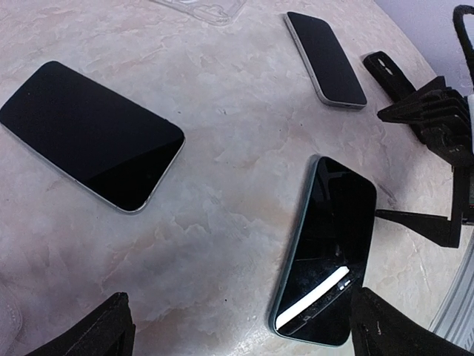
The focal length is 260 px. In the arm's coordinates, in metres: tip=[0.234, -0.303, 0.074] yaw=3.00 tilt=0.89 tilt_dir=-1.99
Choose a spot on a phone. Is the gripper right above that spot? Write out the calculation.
Phone: at (333, 77)
Where the gripper would land: (206, 297)
Offset right in the picture ≈ 0.133 m
Offset up in the picture ≈ 0.212 m
Picture right, in the arm's axes = (cos(yaw), sin(yaw)) = (cos(3.00), sin(3.00)) = (-0.990, 0.141)
Picture up, in the arm's axes = (-sin(yaw), cos(yaw)) = (-0.141, -0.990)
Move = offset right * picture right + offset up * picture up = 0.133 * (-0.990, 0.141) + 0.212 * (-0.141, -0.990) = (-0.162, -0.191) m
Target = tip + move = (0.234, -0.303) + (-0.162, -0.191) = (0.072, -0.494) m
Length of the move = sqrt((-0.162)^2 + (-0.191)^2) = 0.250 m
Lined up (within 0.02 m)? 0.250 >= 0.02, so no
